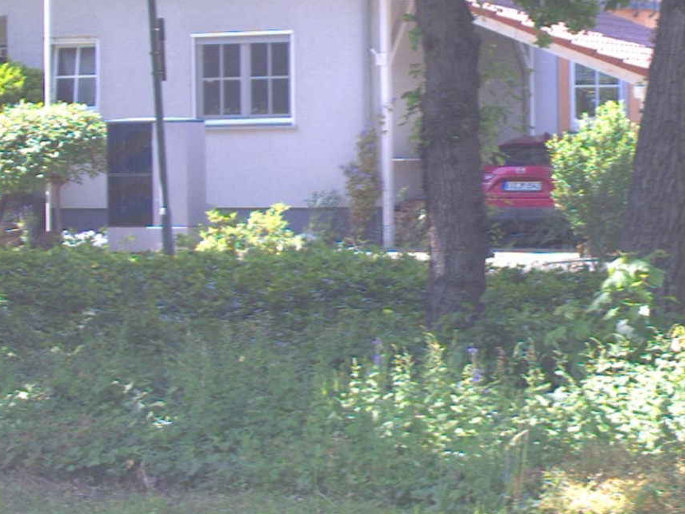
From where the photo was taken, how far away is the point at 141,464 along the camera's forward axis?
40.3 ft

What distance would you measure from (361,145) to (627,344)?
2200 centimetres

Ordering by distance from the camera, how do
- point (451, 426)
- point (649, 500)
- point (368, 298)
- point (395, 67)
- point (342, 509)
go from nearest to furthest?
point (649, 500)
point (342, 509)
point (451, 426)
point (368, 298)
point (395, 67)

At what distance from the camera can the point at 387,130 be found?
3461 cm

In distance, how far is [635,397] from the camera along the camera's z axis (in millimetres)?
11478

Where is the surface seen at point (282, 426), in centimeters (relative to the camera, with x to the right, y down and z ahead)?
(-27, 77, 1249)

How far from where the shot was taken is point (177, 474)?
12.1 metres

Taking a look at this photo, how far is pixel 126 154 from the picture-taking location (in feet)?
111

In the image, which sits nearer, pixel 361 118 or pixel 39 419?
pixel 39 419

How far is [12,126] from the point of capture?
3370 cm

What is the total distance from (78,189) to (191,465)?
24923 mm

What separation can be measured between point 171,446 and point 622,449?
261cm

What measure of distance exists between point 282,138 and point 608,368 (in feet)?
74.0

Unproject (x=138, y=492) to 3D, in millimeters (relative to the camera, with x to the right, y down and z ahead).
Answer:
(-908, 1038, 12181)

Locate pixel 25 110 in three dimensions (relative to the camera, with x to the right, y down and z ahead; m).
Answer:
(-4.22, -1.94, 36.38)

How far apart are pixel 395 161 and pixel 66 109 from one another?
425 cm

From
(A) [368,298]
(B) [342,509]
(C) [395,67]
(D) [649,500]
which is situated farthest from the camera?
(C) [395,67]

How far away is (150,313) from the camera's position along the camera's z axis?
60.4 feet

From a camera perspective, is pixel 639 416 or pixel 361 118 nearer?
pixel 639 416

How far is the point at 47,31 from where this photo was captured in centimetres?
3686

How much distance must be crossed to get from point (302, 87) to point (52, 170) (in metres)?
3.98

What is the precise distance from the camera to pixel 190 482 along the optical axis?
12.0m

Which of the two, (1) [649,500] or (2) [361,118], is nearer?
(1) [649,500]
